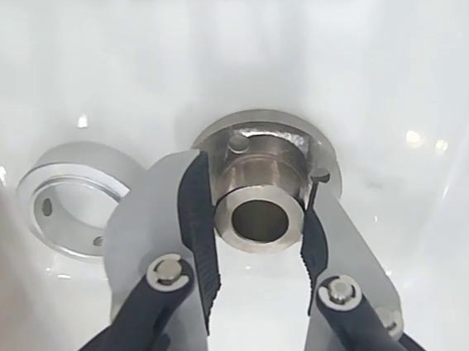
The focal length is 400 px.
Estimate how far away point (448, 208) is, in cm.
15.1
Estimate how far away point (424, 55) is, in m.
0.12
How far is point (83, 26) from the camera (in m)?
0.11
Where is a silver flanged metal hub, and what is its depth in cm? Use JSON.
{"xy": [266, 154], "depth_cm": 12.3}
